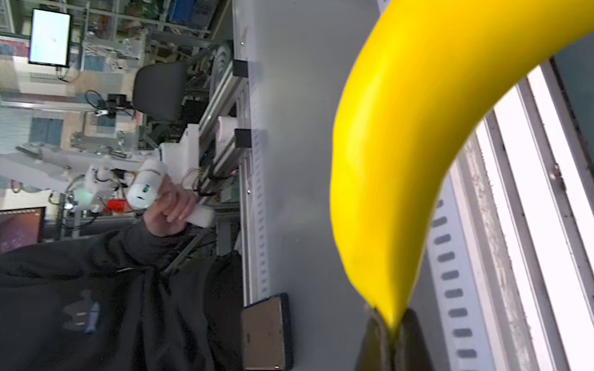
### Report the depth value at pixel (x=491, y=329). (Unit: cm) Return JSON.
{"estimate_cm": 23.9}

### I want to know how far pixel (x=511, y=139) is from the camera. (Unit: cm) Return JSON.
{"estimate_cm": 22.1}

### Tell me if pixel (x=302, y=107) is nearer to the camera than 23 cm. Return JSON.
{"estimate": false}

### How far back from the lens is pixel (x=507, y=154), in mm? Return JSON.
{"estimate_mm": 224}

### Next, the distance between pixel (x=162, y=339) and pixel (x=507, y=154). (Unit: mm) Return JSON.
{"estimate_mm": 867}

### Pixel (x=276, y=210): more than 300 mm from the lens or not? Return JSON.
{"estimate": true}

